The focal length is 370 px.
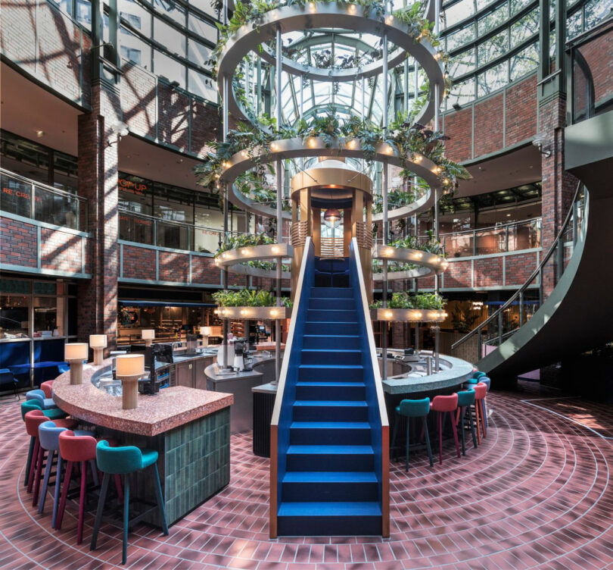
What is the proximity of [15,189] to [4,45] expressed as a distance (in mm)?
2994

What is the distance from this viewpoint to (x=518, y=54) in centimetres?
1294

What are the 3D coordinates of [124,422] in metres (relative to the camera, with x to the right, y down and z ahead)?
(-1.71, 1.29, 3.45)

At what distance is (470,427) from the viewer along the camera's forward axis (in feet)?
20.0

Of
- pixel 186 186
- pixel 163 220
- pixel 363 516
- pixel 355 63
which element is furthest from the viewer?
pixel 186 186

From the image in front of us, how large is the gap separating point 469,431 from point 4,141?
1465 cm

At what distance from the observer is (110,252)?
10375mm

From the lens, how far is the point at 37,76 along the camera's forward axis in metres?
8.52

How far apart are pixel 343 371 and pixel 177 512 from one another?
8.10 ft

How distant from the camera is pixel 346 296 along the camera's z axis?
21.3 feet

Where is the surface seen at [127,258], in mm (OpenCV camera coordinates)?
(-5469, -821, 11195)

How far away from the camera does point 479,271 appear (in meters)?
13.2

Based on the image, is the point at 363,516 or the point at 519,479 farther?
the point at 519,479

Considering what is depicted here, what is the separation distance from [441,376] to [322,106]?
13.8 meters

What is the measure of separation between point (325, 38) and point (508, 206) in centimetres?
1081

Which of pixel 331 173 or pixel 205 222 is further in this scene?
pixel 205 222

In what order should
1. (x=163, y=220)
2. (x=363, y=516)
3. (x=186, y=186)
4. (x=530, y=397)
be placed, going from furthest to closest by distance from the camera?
1. (x=186, y=186)
2. (x=163, y=220)
3. (x=530, y=397)
4. (x=363, y=516)

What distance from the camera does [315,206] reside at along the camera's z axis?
31.2ft

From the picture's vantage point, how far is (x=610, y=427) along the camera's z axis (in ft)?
21.8

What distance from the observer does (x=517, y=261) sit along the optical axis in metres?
12.1

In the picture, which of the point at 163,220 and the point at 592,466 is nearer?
the point at 592,466

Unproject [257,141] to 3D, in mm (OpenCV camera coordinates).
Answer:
(-711, -2090, 5340)

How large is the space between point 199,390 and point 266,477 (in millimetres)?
1411
